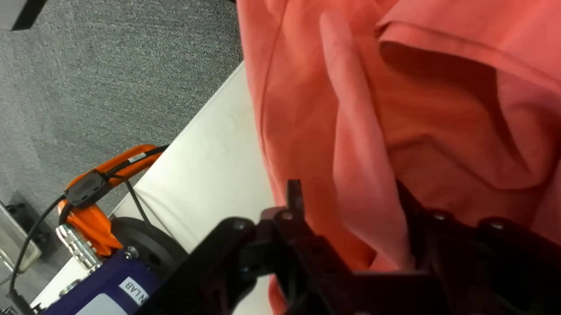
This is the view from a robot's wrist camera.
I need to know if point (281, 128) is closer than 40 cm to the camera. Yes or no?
yes
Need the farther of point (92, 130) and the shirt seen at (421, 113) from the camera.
point (92, 130)
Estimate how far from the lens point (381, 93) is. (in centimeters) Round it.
16 cm
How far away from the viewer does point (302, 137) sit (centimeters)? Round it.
18 cm
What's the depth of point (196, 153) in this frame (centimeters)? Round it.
26 cm
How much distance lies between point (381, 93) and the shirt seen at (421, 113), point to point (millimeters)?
22 mm
